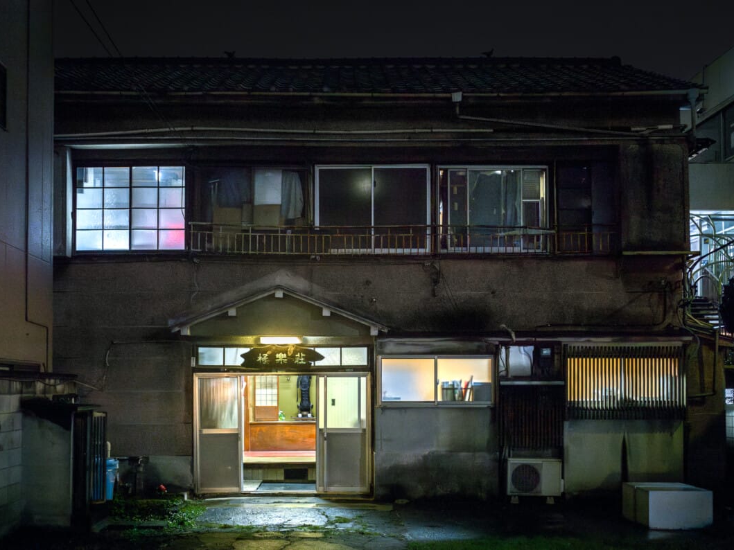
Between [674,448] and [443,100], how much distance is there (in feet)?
31.1

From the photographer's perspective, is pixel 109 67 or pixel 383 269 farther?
pixel 109 67

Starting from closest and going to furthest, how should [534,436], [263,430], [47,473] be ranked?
1. [47,473]
2. [534,436]
3. [263,430]

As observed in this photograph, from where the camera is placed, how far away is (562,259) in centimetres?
1578

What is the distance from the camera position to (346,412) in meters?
15.6

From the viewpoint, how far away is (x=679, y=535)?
12.3 meters

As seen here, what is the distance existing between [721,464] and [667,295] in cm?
400

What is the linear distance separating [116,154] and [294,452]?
878 cm

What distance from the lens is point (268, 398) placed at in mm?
18476

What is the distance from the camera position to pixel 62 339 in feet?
51.7

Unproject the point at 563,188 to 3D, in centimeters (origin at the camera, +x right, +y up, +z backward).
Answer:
(475, 210, -1629)

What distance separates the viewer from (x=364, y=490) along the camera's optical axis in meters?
15.4

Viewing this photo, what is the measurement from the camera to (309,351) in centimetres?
1535

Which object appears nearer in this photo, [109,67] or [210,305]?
[210,305]

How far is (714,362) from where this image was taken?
1548 cm

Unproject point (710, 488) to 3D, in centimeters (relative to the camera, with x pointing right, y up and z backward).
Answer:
(772, -481, -1511)

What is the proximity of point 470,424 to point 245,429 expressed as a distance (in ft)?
20.6

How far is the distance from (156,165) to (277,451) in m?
7.98

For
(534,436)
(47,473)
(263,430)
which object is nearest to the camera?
(47,473)

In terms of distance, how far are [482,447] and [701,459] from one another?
5004 mm

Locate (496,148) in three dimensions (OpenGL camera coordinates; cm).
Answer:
(309, 302, -1612)

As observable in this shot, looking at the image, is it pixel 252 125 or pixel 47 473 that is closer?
pixel 47 473

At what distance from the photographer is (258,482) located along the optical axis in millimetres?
16851
